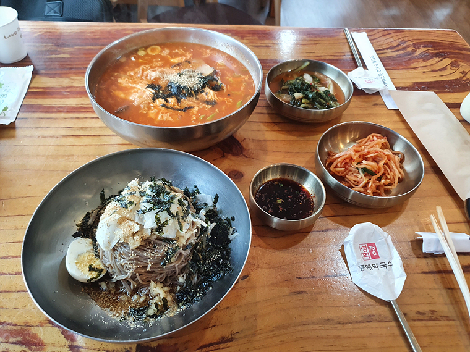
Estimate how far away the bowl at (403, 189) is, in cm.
44.1
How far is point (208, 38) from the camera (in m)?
0.452
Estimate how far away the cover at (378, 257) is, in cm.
37.3
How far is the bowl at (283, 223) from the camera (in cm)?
41.4
